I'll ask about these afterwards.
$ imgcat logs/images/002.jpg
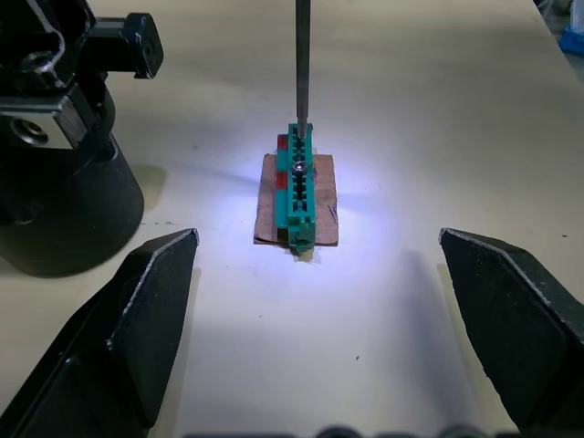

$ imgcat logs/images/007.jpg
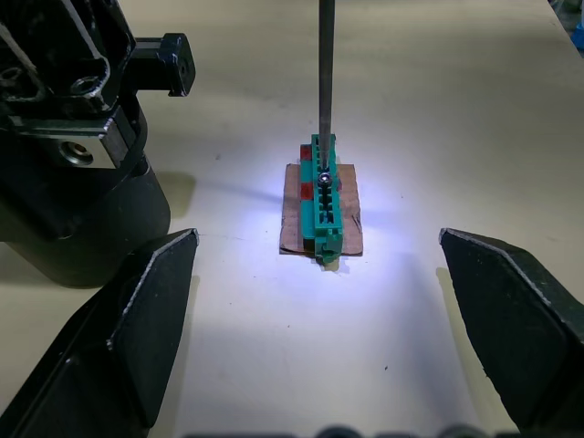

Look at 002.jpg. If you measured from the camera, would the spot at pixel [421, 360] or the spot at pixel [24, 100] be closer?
the spot at pixel [24, 100]
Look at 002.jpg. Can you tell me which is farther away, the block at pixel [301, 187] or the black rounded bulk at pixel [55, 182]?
the block
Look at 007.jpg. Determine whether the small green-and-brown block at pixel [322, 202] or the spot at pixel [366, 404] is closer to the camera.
the spot at pixel [366, 404]
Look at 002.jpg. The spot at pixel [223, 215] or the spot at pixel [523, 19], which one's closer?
the spot at pixel [223, 215]
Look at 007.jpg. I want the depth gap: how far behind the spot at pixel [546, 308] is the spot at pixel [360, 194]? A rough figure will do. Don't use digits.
six centimetres
